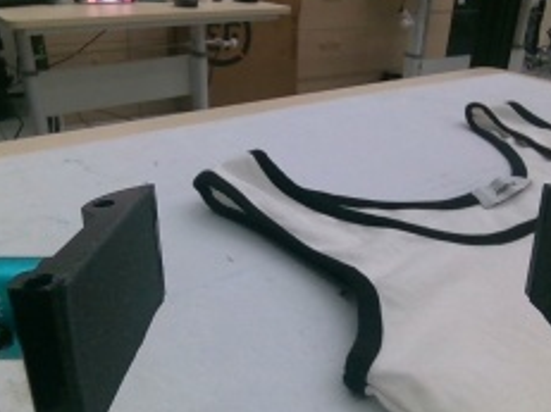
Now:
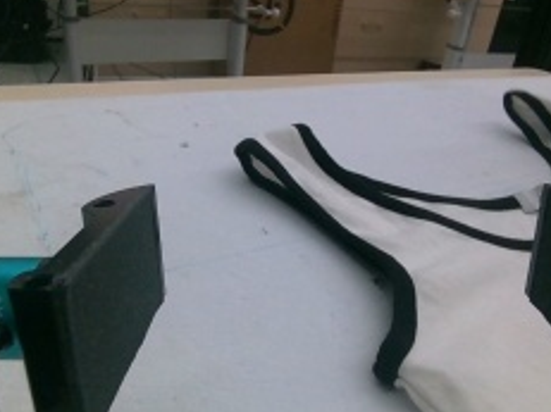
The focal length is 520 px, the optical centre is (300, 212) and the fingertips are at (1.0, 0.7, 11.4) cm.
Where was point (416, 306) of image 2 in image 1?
[381, 312]
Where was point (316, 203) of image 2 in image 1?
[277, 225]
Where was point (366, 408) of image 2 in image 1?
out of view
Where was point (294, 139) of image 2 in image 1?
[251, 165]
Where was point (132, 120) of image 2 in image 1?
[92, 166]
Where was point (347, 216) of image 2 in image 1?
[309, 234]
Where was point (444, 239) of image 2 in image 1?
[406, 244]
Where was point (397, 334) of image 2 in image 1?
[363, 343]
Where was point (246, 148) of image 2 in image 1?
[204, 180]
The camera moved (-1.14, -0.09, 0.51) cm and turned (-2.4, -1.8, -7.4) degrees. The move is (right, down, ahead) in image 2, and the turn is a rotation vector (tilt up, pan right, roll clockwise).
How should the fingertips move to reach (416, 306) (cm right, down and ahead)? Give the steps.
Match in image 1: (381, 312)
Lens distortion: small
Without the rotation = (381, 312) rotated by (2.4, 1.8, 7.4) degrees = (385, 301)
Shift in x = 385 - 416 = -31 px
Pixels from centre = 385 - 300 = 85 px
Depth = (focal length · move right - pixels from centre · move ahead) / shift = (520 · (-1.14) - 85 · 0.51) / (-31) = (-592.8 - 43.35) / (-31) = -636.15 / (-31) = 20.5 cm
Right of the camera = (x - centre x) · depth / focal length = (416 - 300) · 20.5 / 520 = 4.6 cm
Down from the camera = (y - centre y) · depth / focal length = (306 - 212) · 20.5 / 520 = 3.7 cm
Offset = (right, down, depth) - fingertips = (4.6, 3.7, 20.5) - (1.0, 0.7, 11.4) = (3.6, 3.0, 9.1) cm
Would closing now pinch that exact spot? no
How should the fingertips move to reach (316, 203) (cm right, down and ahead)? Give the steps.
Match in image 1: (277, 225)
Lens distortion: small
Without the rotation = (277, 225) rotated by (2.4, 1.8, 7.4) degrees = (293, 201)
Shift in x = 293 - 316 = -23 px
Pixels from centre = 293 - 300 = -7 px
Depth = (focal length · move right - pixels from centre · move ahead) / shift = (520 · (-1.14) - (-7) · 0.51) / (-23) = (-592.8 - (-3.57)) / (-23) = -589.23 / (-23) = 25.6 cm
Right of the camera = (x - centre x) · depth / focal length = (316 - 300) · 25.6 / 520 = 0.8 cm
Down from the camera = (y - centre y) · depth / focal length = (203 - 212) · 25.6 / 520 = -0.4 cm
Offset = (right, down, depth) - fingertips = (0.8, -0.4, 25.6) - (1.0, 0.7, 11.4) = (-0.2, -1.1, 14.2) cm
Would closing now pinch that exact spot? no
